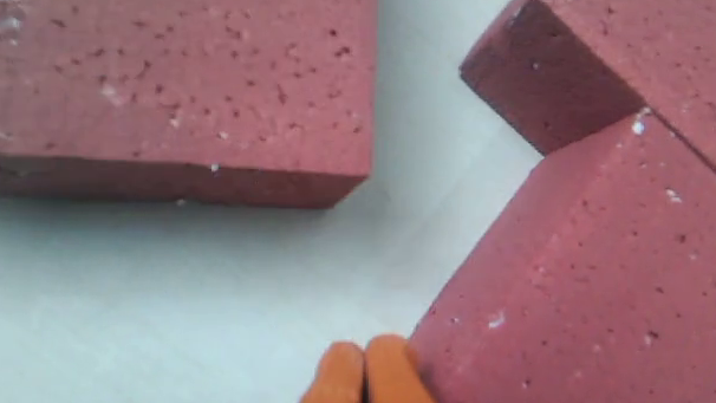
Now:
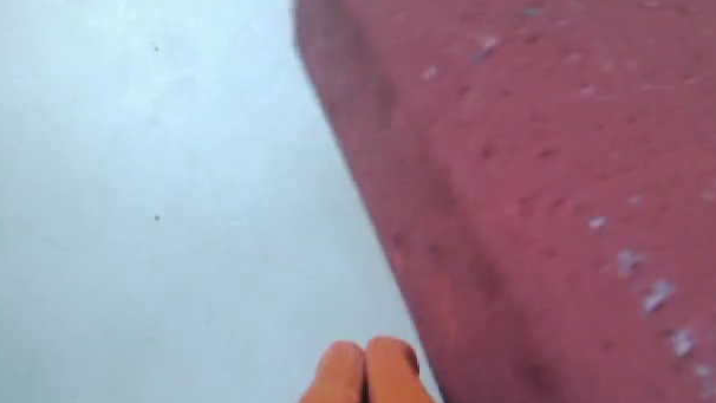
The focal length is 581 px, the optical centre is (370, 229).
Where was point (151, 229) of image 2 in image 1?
out of view
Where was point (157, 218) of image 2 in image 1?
out of view
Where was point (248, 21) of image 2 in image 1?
out of view
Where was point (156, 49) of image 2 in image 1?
out of view
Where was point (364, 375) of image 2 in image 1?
on the gripper
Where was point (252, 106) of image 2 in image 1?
out of view
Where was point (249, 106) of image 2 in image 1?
out of view
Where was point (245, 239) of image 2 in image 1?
out of view
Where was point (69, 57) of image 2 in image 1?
out of view
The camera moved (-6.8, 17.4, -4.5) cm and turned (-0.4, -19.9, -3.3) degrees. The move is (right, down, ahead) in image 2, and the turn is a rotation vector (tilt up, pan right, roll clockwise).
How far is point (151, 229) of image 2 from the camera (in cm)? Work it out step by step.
In image 1: out of view, so can't triangulate
Depth by eye ≈ 20.5 cm
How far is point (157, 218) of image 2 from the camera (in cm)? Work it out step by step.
In image 1: out of view, so can't triangulate
Depth by eye ≈ 20.6 cm
